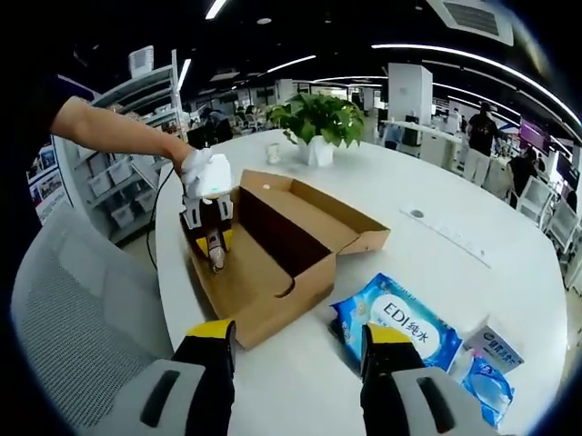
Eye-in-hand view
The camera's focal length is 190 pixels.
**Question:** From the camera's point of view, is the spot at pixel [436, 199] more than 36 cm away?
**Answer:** yep

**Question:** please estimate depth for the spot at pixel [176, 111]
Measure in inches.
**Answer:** about 56.2 in

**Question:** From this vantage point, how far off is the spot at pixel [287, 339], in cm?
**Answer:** about 23.2 cm

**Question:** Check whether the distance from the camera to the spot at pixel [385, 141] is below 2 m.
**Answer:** nope

